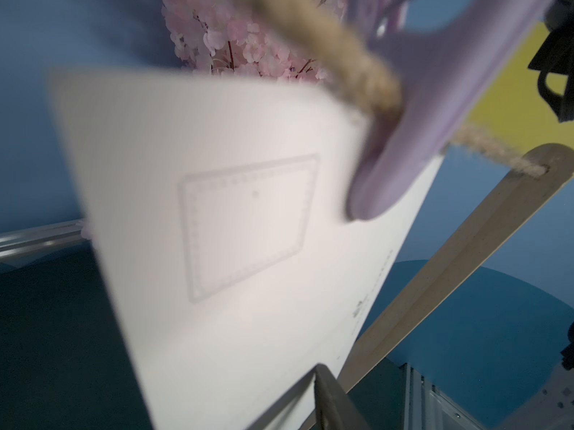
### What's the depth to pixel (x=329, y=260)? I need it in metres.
Depth: 0.067 metres.

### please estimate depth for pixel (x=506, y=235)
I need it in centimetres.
I'd say 19.2 centimetres.

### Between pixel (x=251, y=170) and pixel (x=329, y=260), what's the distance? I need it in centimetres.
Just about 3.8 centimetres.

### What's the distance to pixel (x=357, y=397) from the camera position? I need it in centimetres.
That's 51.1 centimetres.

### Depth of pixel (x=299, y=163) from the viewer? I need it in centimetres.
About 4.4 centimetres from the camera.

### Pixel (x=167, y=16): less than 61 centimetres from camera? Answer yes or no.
yes

